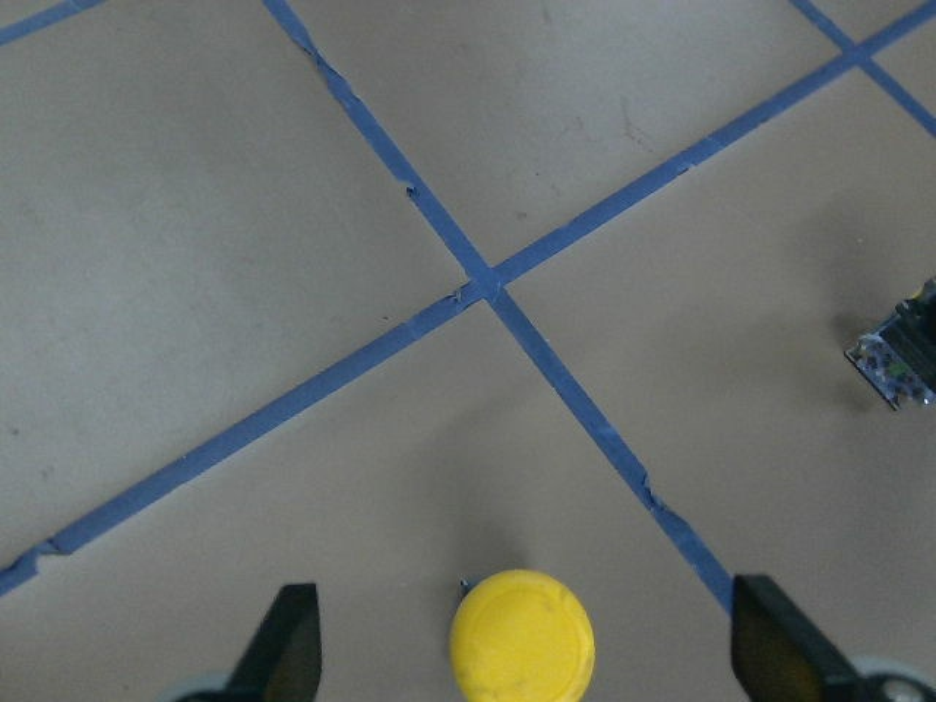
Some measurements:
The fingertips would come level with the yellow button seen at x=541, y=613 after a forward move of 6.0 cm.
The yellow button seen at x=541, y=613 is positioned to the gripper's right.
